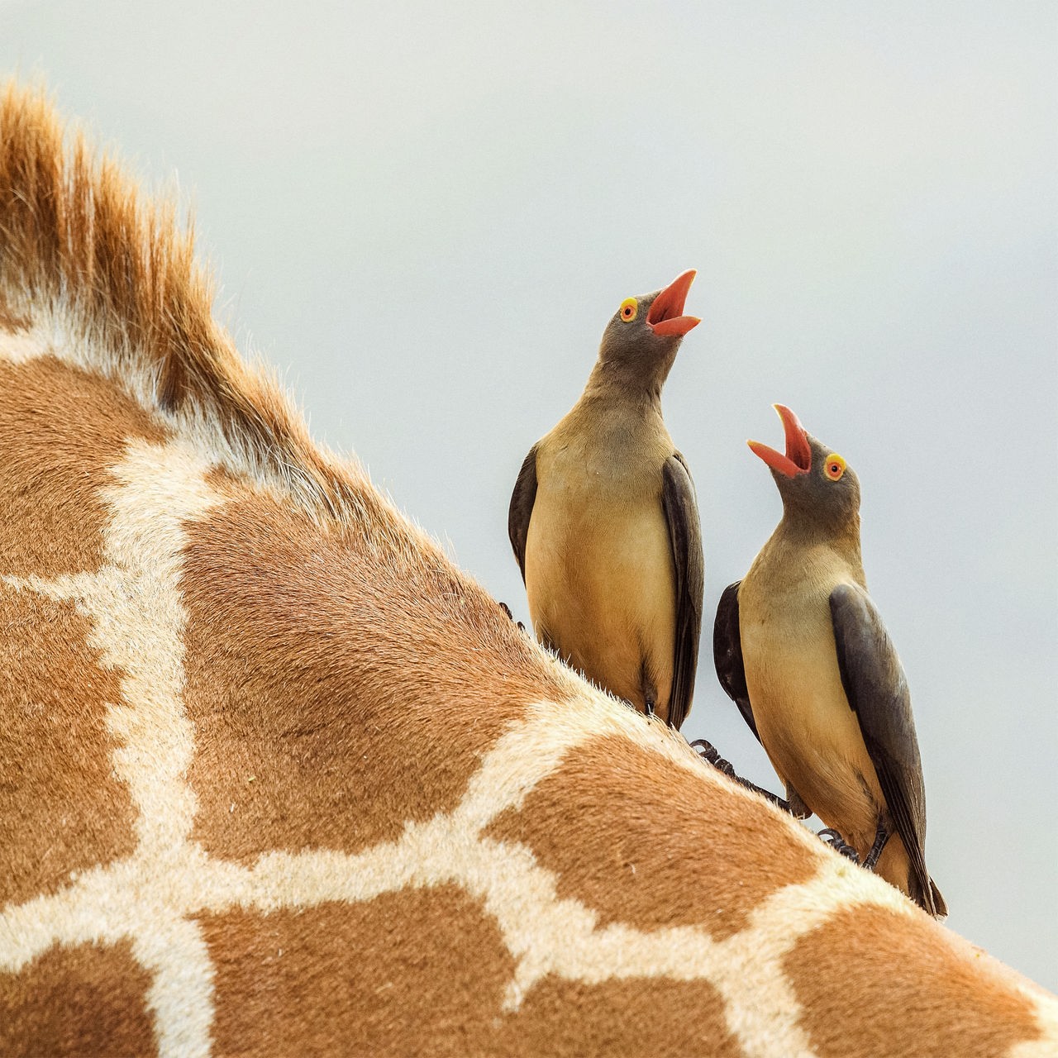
For a two-finger grasp, how wide is the red-billed oxpecker at x=827, y=671?
59 mm
Longest visible extent of the red-billed oxpecker at x=827, y=671?
185 mm
Camera-to-red-billed oxpecker at x=827, y=671 range?
585 mm
